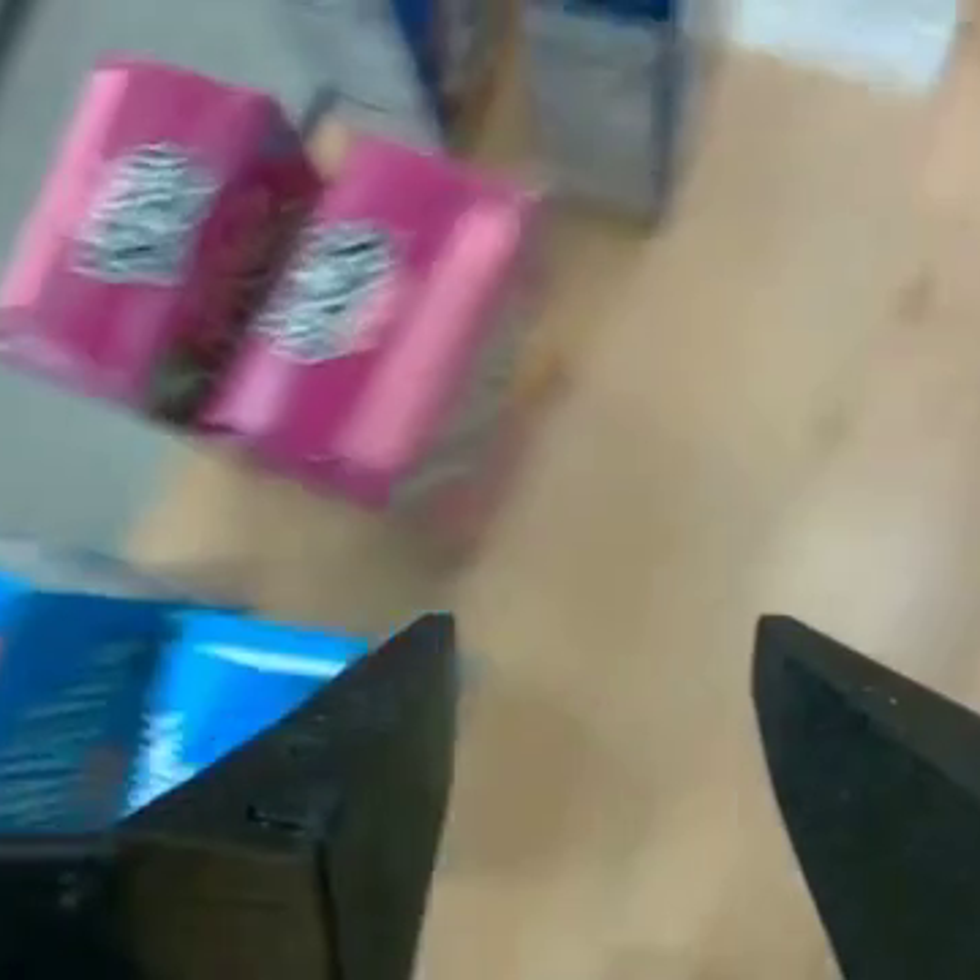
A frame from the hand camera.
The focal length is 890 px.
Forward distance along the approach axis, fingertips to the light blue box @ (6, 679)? 5.6 centimetres along the approach axis.
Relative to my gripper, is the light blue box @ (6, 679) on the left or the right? Hmm, left.
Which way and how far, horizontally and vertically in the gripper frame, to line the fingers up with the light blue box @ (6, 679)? Go 11.5 centimetres to the left and 3.9 centimetres down.
